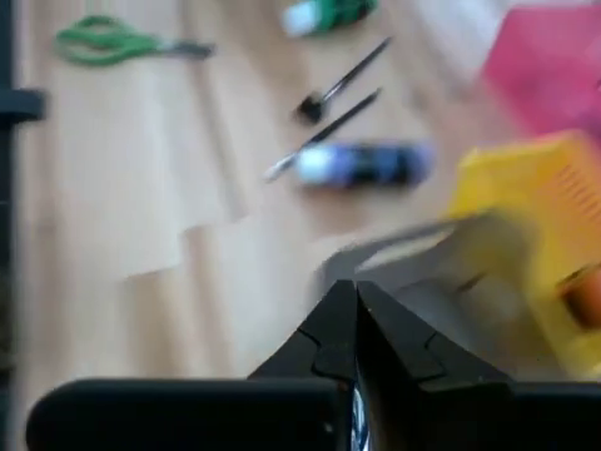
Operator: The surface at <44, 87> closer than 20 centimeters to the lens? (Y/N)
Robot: N
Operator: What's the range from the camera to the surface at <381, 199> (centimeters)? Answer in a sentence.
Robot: Looking through the camera, the surface at <381, 199> is about 31.8 centimeters away.
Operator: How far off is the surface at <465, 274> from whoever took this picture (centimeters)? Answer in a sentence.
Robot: The camera sees the surface at <465, 274> at a depth of 28.1 centimeters.
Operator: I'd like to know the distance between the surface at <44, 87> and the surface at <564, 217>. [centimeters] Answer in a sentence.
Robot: In the real scene, the surface at <44, 87> and the surface at <564, 217> are separated by 42.3 centimeters, point to point.
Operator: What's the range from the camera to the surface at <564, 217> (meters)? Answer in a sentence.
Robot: Along the camera's viewing axis, the surface at <564, 217> is 0.320 meters out.
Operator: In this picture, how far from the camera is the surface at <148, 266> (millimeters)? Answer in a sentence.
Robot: Measured from the camera, the surface at <148, 266> is 265 millimeters away.
